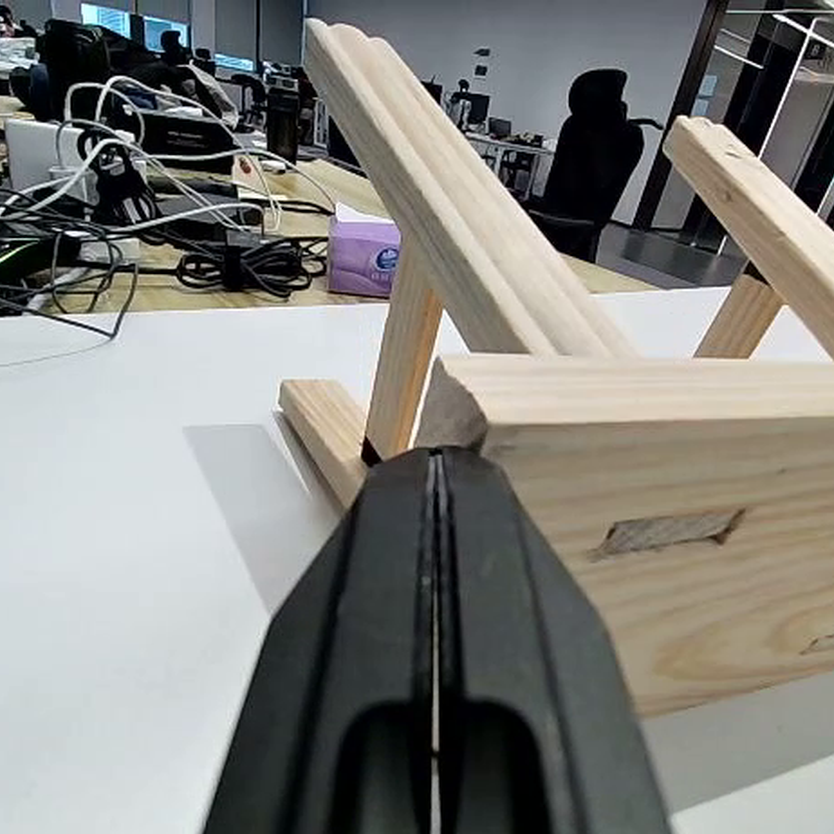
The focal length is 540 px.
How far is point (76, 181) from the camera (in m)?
0.54
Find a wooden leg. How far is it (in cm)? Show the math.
Pixel: (753, 305)
Endpoints: (717, 312), (761, 337)
Span in pixels = √((761 − 717)² + (337 − 312)²) = 51 px
True span ≈ 2.1 cm
Depth = focal length × true span ÷ span in pixels = 540 × 2.1 ÷ 51 = 22.2 cm
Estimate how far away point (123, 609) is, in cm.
20.3
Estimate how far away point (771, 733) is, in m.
0.21
